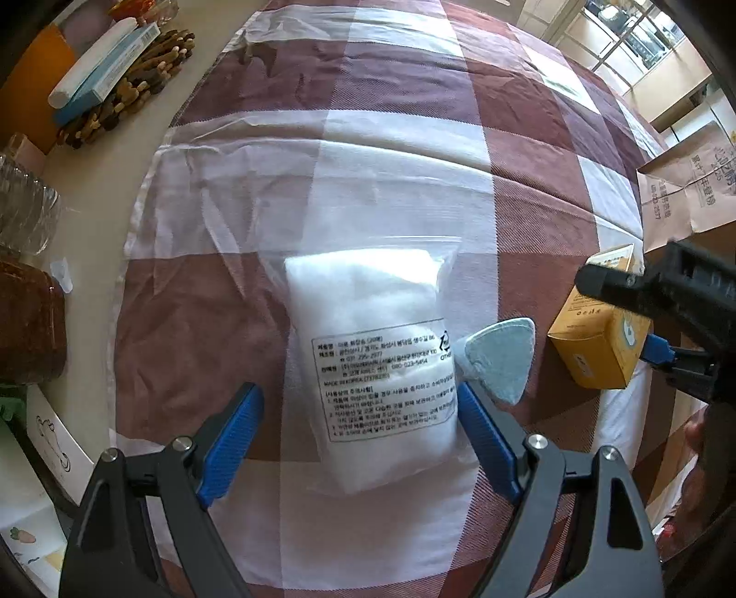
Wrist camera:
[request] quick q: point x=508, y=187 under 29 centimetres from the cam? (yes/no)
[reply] Yes.
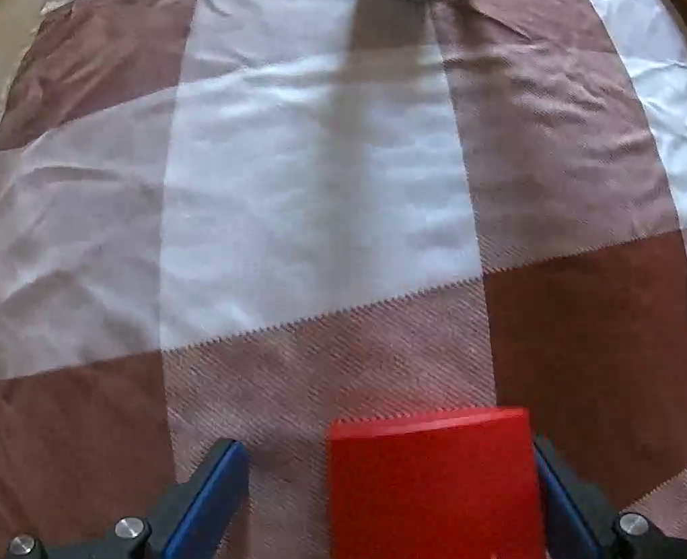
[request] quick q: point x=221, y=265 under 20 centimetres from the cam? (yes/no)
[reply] Yes.
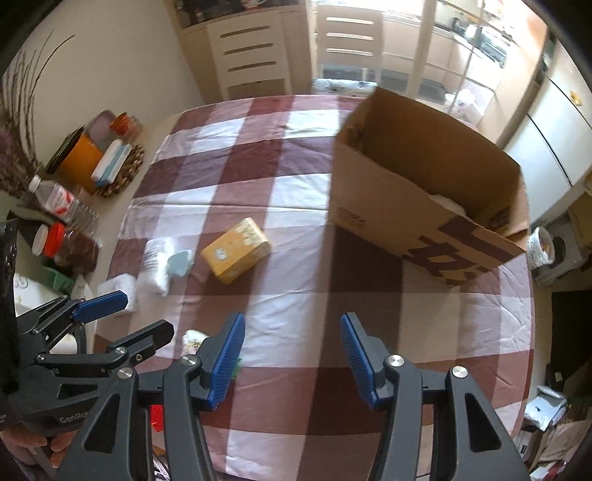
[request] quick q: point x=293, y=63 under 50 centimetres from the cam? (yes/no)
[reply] No.
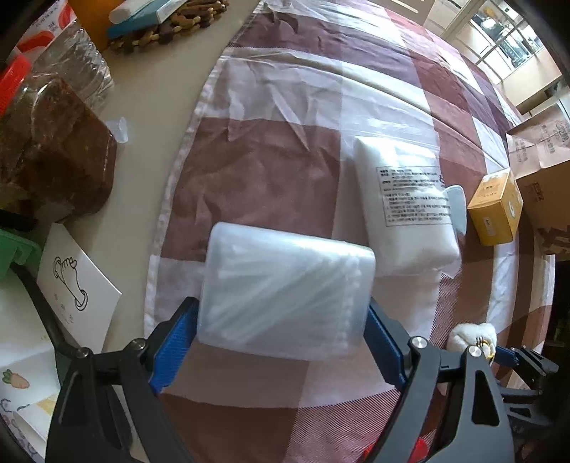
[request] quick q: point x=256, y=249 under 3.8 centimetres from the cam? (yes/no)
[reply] No.
